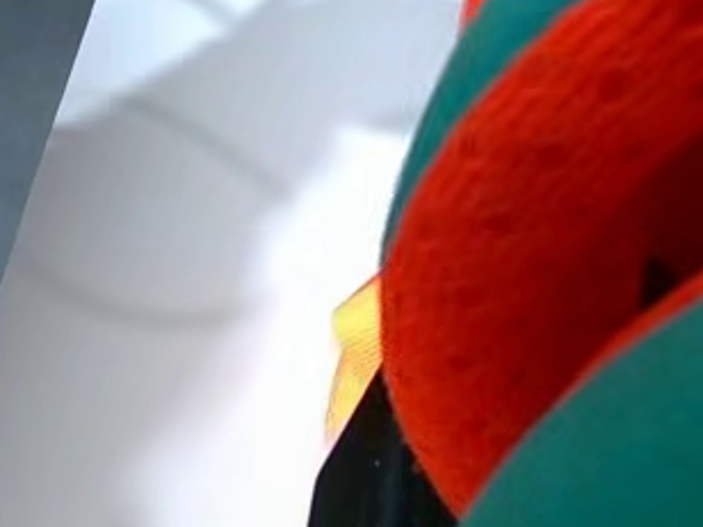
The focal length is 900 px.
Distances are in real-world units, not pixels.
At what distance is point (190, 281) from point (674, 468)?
9.69 inches

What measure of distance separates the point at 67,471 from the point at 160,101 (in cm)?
13.8

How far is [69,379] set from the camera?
270 mm

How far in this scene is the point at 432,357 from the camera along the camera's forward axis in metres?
0.06

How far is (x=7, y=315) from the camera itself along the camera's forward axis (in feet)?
0.93

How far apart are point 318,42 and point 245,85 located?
0.04 m

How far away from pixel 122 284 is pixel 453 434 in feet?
0.78

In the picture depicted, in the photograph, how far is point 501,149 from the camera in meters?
0.05

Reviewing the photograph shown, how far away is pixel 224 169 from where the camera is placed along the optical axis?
0.31 metres

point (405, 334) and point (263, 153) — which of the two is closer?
point (405, 334)

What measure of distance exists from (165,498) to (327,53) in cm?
17.5

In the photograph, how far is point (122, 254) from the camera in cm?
29.5

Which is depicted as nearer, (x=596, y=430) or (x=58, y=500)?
(x=596, y=430)

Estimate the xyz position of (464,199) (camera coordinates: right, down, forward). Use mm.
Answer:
(7, -4, 55)

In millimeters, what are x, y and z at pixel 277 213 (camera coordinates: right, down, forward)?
(-23, -17, 301)

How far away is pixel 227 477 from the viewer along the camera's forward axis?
0.25 metres

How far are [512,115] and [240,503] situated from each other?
0.21 meters

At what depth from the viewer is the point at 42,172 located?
0.32 metres

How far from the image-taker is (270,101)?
33.2 cm

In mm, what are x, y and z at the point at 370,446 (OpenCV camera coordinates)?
(2, 14, 70)

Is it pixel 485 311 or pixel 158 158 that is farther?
pixel 158 158
